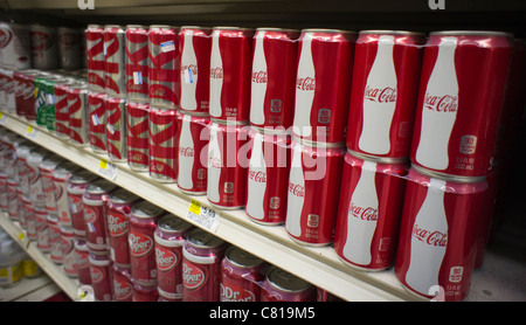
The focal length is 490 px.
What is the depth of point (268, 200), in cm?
51.3
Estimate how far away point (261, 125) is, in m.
0.50
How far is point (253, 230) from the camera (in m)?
0.54
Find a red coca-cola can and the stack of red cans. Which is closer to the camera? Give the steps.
Red coca-cola can: at (461, 102), depth: about 37.9 cm
Stack of red cans: at (318, 135), depth: about 45.7 cm
Comparison: 37.9 < 45.7
Closer to the camera: red coca-cola can
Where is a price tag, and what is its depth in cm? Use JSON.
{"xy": [203, 215], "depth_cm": 58.0}
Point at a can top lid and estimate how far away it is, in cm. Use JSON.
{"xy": [286, 281], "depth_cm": 54.7}
